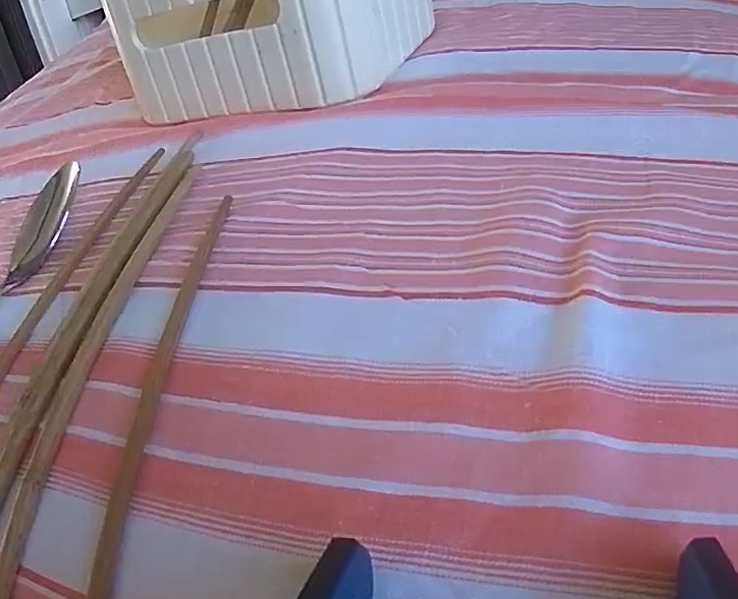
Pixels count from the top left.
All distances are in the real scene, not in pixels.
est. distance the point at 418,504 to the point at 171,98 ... 28.0 centimetres
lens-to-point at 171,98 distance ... 32.7 centimetres
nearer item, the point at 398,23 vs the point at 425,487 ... the point at 425,487
